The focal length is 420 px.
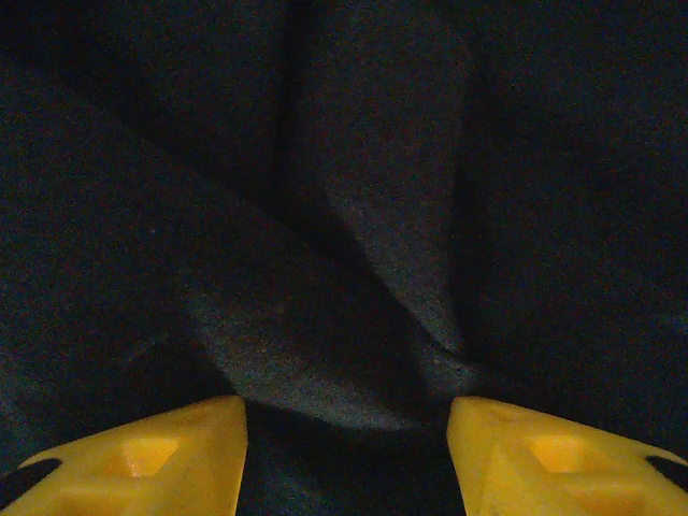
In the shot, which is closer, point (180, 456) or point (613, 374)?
point (180, 456)

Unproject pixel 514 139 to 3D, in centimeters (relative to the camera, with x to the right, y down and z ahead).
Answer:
(3.3, -2.3, 8.3)

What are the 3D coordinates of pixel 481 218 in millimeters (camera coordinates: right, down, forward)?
(27, -7, 85)

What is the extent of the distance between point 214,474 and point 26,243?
2.26 inches

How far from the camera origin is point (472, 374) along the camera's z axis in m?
0.089

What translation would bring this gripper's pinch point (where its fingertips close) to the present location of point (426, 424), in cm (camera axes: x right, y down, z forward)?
(1.7, 0.3, 0.1)

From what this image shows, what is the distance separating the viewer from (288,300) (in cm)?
8.6

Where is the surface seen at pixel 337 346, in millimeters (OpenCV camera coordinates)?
(-2, 19, 88)

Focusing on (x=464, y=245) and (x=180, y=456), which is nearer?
(x=180, y=456)

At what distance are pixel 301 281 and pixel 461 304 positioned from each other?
3.4cm

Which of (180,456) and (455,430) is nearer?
(180,456)

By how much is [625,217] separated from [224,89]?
0.276 ft

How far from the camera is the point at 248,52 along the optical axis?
0.264 ft

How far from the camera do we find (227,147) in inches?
3.37

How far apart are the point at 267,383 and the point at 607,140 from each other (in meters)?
0.083

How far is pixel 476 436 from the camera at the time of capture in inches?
3.08

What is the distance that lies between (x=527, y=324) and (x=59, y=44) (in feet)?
0.365

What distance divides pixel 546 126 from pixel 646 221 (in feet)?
0.091

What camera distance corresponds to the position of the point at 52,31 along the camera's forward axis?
8.3cm

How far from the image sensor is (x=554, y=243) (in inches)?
3.33

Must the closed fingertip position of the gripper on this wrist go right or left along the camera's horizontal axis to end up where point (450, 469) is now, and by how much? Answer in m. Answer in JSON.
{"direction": "right", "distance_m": 0.024}

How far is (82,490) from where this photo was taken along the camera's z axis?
5.8 centimetres

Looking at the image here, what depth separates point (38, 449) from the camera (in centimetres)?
9.0

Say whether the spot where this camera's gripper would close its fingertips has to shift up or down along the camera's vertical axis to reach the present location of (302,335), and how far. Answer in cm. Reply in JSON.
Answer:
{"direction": "up", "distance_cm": 1.9}

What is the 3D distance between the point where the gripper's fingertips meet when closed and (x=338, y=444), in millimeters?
11
